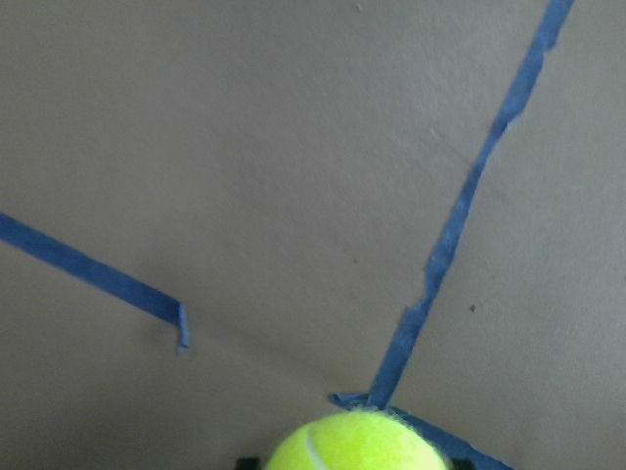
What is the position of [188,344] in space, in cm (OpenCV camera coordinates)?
(-5.2, 4.6, 18.7)

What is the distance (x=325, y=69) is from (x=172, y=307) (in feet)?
0.397

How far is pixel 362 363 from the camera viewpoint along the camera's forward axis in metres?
0.192

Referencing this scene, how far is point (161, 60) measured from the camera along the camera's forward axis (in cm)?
19.2

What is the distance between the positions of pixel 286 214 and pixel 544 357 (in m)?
0.130

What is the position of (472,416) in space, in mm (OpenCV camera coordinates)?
(68, 79, 195)

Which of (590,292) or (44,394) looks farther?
(590,292)

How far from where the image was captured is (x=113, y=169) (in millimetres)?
188

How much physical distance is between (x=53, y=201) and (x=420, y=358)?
167mm

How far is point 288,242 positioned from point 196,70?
0.083 m

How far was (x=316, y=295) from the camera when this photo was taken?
0.192 metres

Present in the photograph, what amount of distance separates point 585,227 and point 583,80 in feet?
0.222

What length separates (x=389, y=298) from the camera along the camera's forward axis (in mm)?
195

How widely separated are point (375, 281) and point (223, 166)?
81mm

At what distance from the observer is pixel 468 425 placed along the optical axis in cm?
19.5

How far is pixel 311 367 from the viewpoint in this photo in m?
0.190

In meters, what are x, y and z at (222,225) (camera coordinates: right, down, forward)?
(-0.039, -0.003, 0.190)

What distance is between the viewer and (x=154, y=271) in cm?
18.7

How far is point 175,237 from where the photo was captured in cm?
18.8
